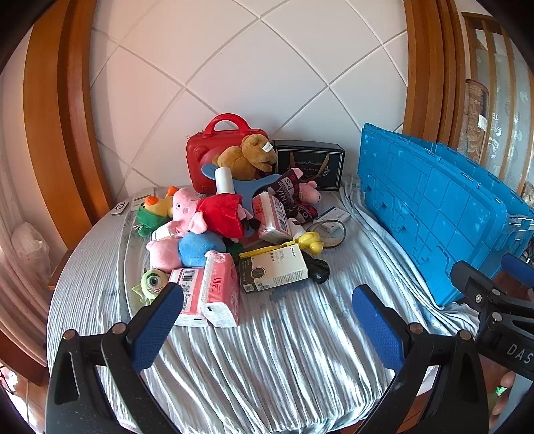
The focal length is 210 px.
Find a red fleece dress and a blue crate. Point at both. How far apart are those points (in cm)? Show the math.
Red fleece dress: pixel (219, 208), depth ~ 39.6 cm
Blue crate: pixel (409, 198), depth ~ 37.6 cm
Gap across the image ~ 41.2 cm
Depth gap = 39.6 - 37.6 = 2.0 cm
Total distance = sqrt(gap across the image**2 + depth gap**2) = sqrt(41.2**2 + 2.0**2) = 41.2 cm
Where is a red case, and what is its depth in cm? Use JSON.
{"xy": [204, 145], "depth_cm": 52.3}
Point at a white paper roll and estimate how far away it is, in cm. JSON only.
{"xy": [223, 174], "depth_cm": 45.0}
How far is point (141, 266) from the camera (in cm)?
44.3
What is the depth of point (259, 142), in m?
0.463
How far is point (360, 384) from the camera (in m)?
0.234
